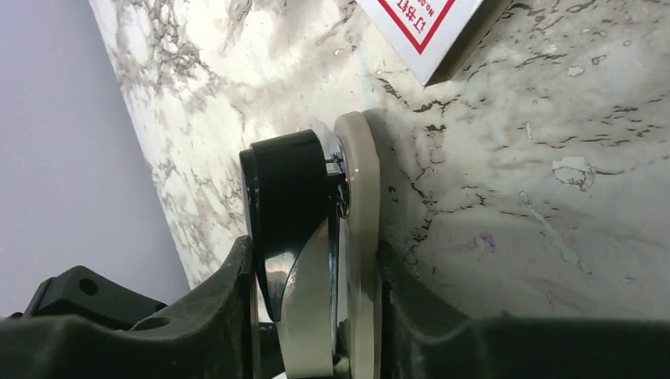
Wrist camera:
What's the 3D distance the white-and-red box at 423,12 to the spot at 167,84? In inches, please. Return JSON.

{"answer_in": 11.8}

Which is nearer to us in this shot, the white-and-red box at 423,12 or the spot at 167,84? Return JSON.

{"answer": "white-and-red box at 423,12"}

how far away is the spot at 122,181 from the camera in this shot
In inches, please. Return JSON.

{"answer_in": 22.9}

How far away from the viewer does the spot at 334,305 sit? In inches, please. Return JSON.

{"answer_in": 5.6}

How much is the distance from the spot at 334,305 to the spot at 122,181? In inches, please. Return JSON.

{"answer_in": 21.5}

Say the depth of the spot at 364,130. In inches, please. Return JSON.

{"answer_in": 4.8}

